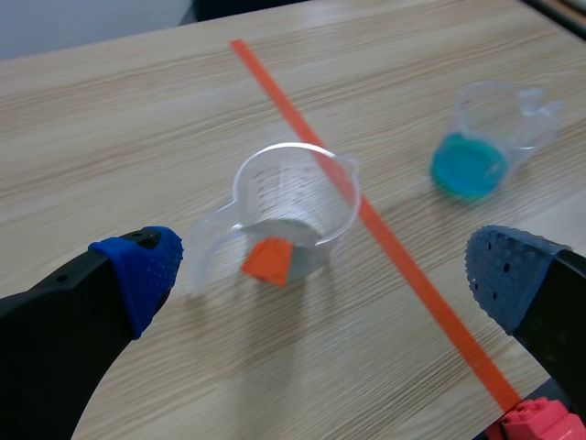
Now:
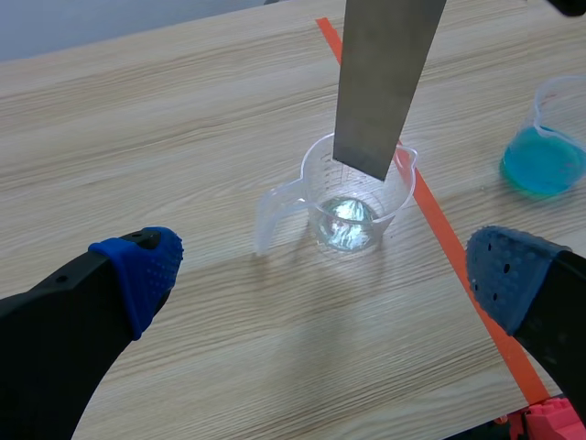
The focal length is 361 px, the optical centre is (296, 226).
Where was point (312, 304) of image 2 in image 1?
[263, 344]
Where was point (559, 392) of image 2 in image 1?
[528, 393]
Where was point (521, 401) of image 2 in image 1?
[497, 411]
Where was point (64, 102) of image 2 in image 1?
out of view
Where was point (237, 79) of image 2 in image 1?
[148, 103]
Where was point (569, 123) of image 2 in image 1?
[484, 127]
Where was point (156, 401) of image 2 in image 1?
out of view
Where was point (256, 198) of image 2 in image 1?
[184, 231]
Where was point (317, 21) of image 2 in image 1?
[231, 43]
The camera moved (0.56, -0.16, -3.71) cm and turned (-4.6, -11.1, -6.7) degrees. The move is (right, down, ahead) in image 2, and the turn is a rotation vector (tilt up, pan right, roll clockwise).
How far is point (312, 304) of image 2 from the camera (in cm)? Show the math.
Same point in image 1: (263, 344)
Lens distortion: small
Without the rotation = (263, 344) rotated by (4.6, 11.1, 6.7) degrees = (321, 312)
Disparity in x = 321 - 312 = 9 px, too small to triangulate
Depth by eye ≈ 33.3 cm
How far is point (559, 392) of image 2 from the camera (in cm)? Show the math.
Same point in image 1: (528, 393)
Lens distortion: small
Without the rotation = (528, 393) rotated by (4.6, 11.1, 6.7) degrees = (606, 414)
Disparity in x = 606 - 559 = 47 px
Pixels from centre = 606 - 296 = 310 px
Depth = (focal length * move right - pixels from centre * move ahead) / disparity = (361 * 0.56 - 310 * (-3.71)) / 47 = (202.16 - (-1150.1)) / 47 = 1352.26 / 47 = 28.8 cm
